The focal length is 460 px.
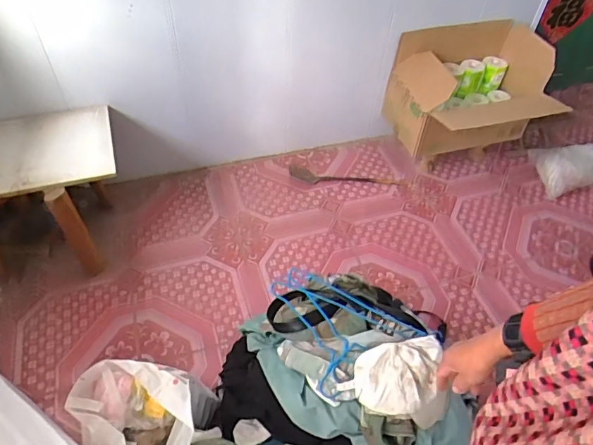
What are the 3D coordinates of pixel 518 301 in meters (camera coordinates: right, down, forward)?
(0.757, 0.269, 1.571)

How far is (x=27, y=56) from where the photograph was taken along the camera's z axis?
143.6 centimetres

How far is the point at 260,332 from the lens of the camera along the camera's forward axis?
1260mm

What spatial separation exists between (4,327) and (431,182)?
165.5 centimetres

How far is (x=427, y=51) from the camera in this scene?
1.831 m

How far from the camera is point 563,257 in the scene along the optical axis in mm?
1741

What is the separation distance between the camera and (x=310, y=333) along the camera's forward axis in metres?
1.067

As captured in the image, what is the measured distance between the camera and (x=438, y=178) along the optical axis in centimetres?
199.8

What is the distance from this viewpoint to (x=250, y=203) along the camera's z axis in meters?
1.858

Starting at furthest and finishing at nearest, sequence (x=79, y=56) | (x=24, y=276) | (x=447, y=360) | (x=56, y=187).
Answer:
(x=24, y=276)
(x=79, y=56)
(x=56, y=187)
(x=447, y=360)

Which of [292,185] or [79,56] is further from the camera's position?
[292,185]

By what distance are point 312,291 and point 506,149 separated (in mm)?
1416

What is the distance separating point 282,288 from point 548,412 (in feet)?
4.335

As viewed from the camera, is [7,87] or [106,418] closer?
[106,418]

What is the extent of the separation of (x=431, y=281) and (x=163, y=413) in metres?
0.989

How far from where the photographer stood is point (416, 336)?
41.65 inches

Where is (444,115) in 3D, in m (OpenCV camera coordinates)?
(0.525, -0.380, 1.633)

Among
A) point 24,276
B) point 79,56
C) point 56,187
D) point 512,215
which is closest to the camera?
point 56,187

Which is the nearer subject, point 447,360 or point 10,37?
point 447,360

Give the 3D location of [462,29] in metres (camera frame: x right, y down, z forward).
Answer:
(0.680, -0.789, 1.881)

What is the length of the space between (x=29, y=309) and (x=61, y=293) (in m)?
0.104

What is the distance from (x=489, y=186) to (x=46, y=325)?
69.10 inches

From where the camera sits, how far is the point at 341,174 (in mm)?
1990
